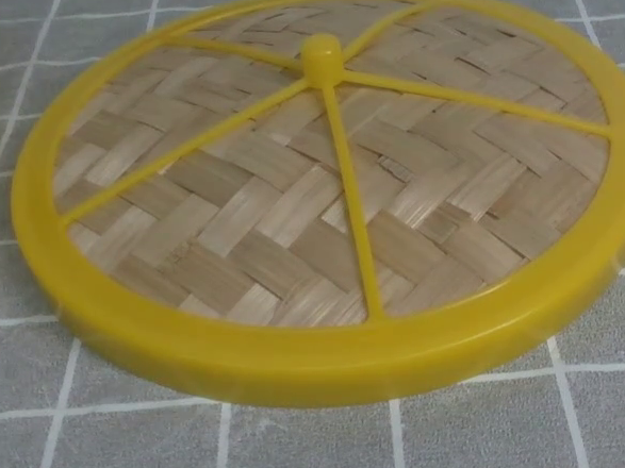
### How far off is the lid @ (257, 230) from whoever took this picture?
Approximately 299 mm.

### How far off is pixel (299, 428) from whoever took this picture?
Approximately 271 mm.

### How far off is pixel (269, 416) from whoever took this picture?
Approximately 276 mm.

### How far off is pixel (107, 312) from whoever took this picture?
Approximately 290 mm.

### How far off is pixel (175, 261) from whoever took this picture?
Approximately 298 mm.

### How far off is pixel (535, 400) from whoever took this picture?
Approximately 268 mm.

